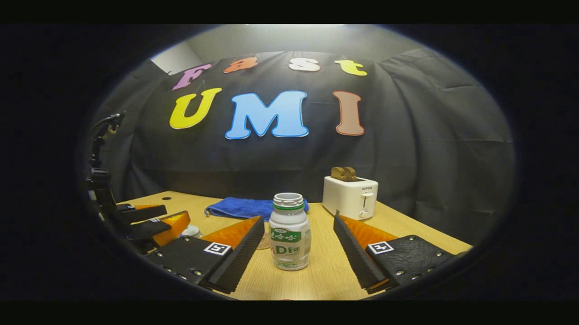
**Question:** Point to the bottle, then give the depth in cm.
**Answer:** x=289, y=232, 16.9 cm

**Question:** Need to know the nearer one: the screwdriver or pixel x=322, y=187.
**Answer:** The camera can't see the screwdriver from here.

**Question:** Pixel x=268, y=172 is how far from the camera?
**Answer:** Approximately 56.9 cm

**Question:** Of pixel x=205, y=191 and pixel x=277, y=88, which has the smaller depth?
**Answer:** Pixel x=277, y=88

